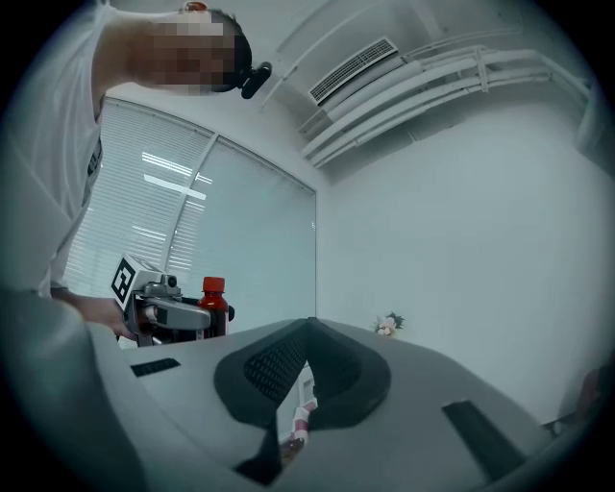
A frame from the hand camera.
The camera sees the bottle at pixel 213,302 at a depth of 0.170 meters.
Looking through the camera, the surface at 307,194 is about 1.397 meters away.
Weighing the surface at 325,292 against the surface at 430,258 for camera distance, the nearer is the surface at 430,258.
The photo places the surface at 313,303 at a depth of 1.167 meters.
From where the picture was taken, the surface at 379,228 is about 1.215 meters away.
Along the camera's viewing axis, the surface at 392,297 is 0.991 meters out.
A string stretched from the bottle at pixel 213,302 to the surface at 379,228 would measure 1.311 meters.
